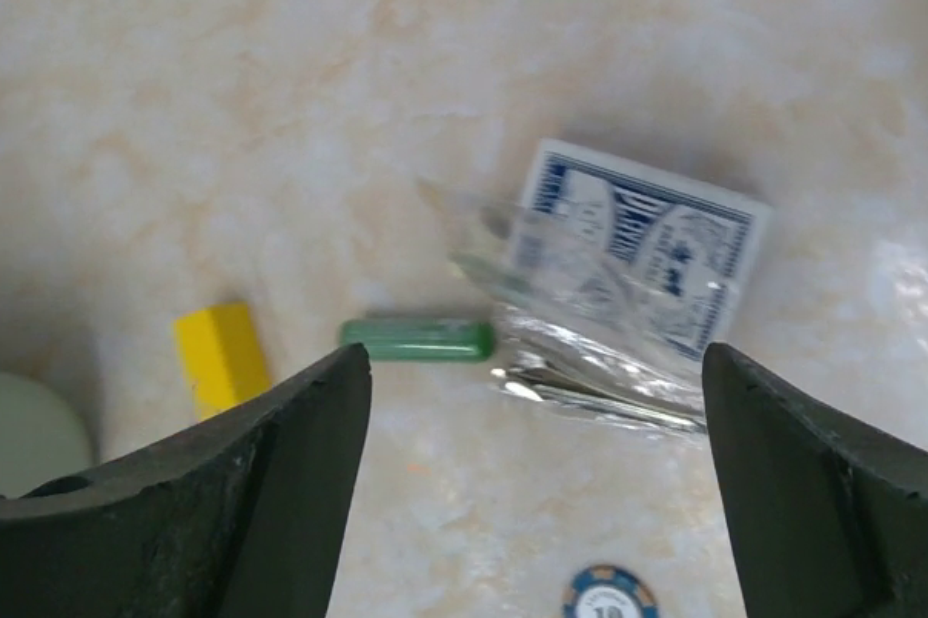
Would you say the green tube is less than 10 cm from the gripper's fingertips?
(A) Yes (B) No
-> B
